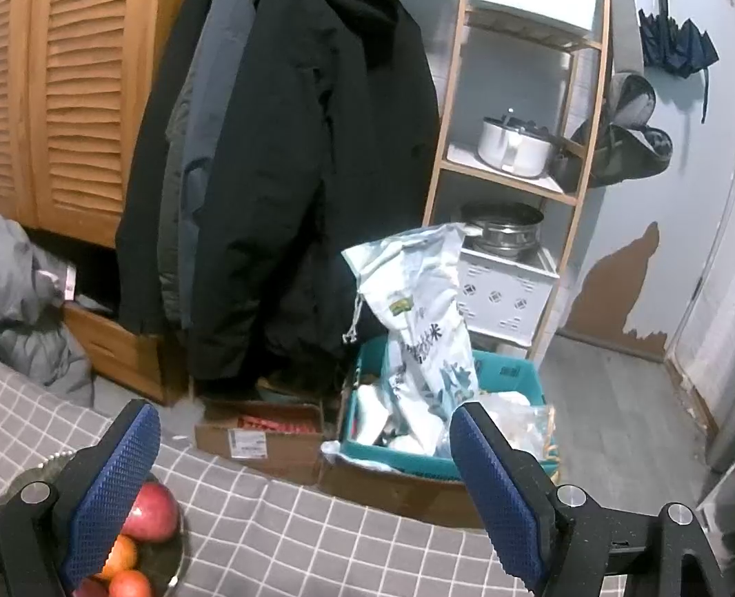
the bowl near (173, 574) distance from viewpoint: 0.31 meters
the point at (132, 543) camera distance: 0.33 meters
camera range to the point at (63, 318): 0.91 meters
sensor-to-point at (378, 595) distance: 0.38 meters
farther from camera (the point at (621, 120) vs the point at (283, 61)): the point at (621, 120)
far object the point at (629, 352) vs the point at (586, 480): the point at (629, 352)
